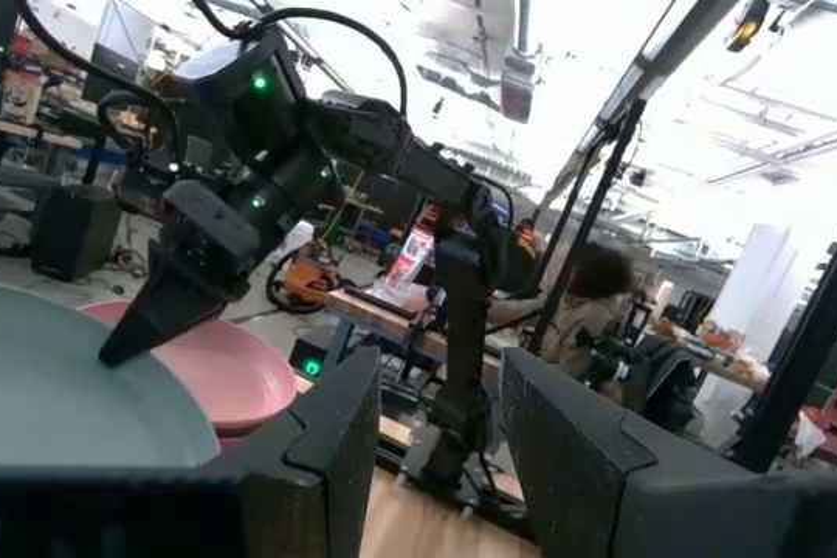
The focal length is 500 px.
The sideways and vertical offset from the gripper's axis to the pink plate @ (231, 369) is 0.178 m left and 0.192 m down.
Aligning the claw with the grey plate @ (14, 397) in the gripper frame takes 0.246 m left and 0.113 m down.
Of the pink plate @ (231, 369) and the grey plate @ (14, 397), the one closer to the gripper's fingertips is the grey plate.
